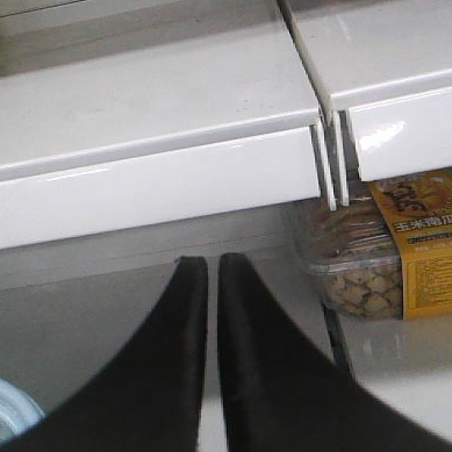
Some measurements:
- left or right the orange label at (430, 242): Right.
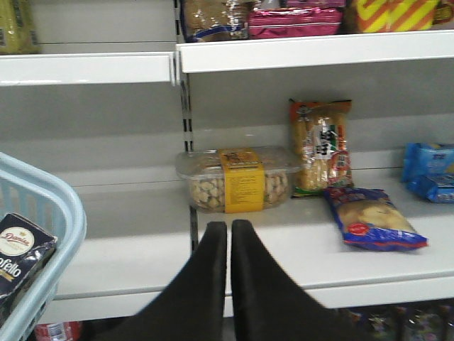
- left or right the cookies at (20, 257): Left.
